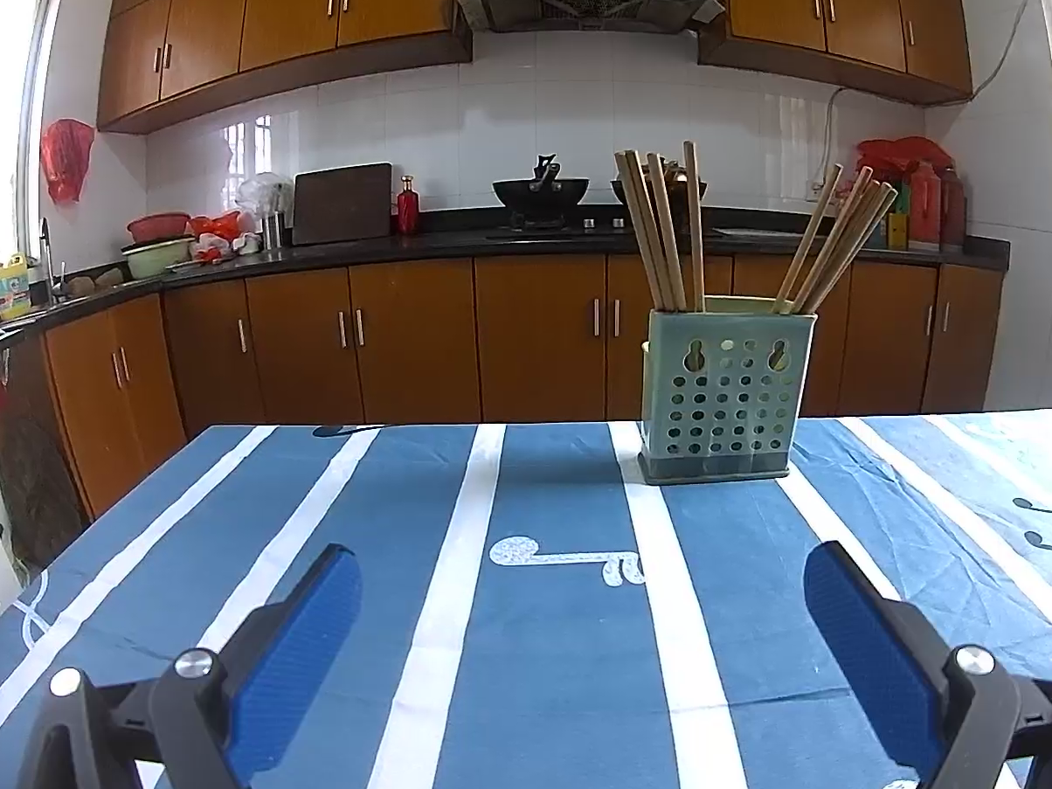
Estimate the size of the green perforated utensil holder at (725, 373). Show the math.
True size ≈ 15.5 cm
Opposite edges: (721, 479), (732, 296)
Size in pixels = √((732 - 721)² + (479 - 296)²) = 183 px
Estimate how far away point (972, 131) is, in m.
1.575
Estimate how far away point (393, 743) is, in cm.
19.5
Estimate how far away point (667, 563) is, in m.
0.334
